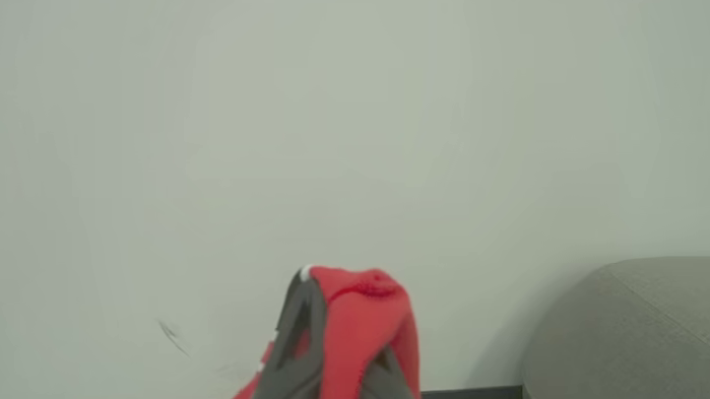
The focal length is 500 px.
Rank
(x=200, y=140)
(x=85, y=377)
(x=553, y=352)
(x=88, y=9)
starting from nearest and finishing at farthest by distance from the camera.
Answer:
1. (x=88, y=9)
2. (x=200, y=140)
3. (x=85, y=377)
4. (x=553, y=352)

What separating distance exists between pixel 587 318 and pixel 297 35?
0.485 meters

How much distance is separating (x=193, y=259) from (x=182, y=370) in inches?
6.52

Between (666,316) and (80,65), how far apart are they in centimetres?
65.5

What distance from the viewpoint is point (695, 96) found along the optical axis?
65.1 centimetres

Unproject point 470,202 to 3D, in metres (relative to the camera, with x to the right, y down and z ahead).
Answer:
(0.145, 0.005, 0.633)

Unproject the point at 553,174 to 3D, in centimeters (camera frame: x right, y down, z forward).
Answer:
(25.2, -3.2, 64.5)

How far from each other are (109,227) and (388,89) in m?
0.334

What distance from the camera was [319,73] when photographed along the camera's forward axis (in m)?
0.517

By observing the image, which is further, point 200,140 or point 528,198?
point 528,198

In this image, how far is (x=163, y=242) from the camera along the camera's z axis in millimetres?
546

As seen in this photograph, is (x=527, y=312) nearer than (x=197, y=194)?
No

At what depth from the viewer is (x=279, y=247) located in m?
0.589

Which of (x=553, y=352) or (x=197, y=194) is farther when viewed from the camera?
(x=553, y=352)

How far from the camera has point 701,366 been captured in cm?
49.5

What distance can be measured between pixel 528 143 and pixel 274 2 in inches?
13.43

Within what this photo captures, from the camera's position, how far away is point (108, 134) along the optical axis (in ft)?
1.590

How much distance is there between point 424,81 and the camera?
55.0 centimetres

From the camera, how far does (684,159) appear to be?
2.266 ft

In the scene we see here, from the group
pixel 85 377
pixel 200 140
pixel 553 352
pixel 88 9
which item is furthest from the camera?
pixel 553 352

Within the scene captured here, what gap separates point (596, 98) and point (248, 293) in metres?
0.485

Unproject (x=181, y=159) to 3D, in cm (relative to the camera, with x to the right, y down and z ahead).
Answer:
(-18.1, -4.1, 51.5)

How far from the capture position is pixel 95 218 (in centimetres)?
51.5
